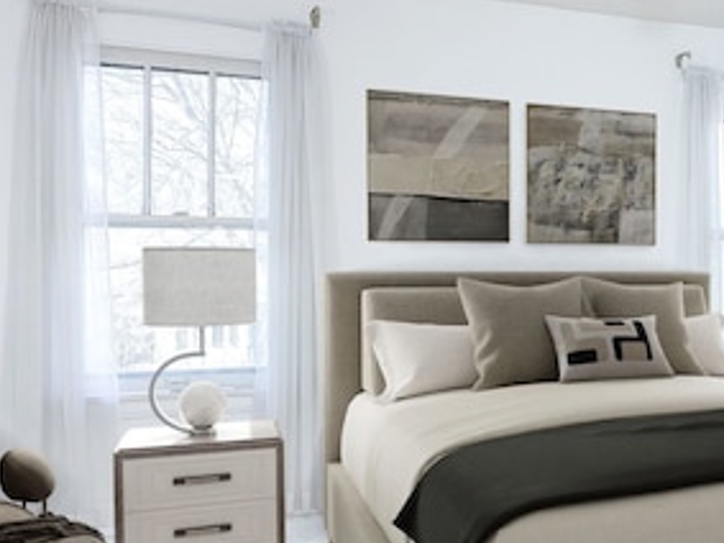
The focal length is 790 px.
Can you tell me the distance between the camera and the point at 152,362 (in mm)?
3824

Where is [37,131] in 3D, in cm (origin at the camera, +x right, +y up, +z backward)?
(-126, 56, -360)

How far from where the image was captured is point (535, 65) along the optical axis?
4.10 metres

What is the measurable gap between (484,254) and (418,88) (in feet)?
2.92

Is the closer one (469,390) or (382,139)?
(469,390)

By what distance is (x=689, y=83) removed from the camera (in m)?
4.20

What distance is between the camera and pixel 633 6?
4.02 metres

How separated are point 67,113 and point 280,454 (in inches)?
65.4

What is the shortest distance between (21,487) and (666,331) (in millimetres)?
2588

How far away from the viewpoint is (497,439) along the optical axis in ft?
7.22

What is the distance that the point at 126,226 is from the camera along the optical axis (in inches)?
149

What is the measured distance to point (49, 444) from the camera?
355cm

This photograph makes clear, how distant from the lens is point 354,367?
3673mm

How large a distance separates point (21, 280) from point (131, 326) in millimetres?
458

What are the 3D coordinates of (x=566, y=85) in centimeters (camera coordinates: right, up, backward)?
(111, 100, -412)

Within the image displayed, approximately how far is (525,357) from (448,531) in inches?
60.6

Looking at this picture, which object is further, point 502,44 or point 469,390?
point 502,44

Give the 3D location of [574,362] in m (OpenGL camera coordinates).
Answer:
(0.88, -0.38, -3.14)

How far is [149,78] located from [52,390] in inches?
55.0

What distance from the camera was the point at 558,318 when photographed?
3.31m
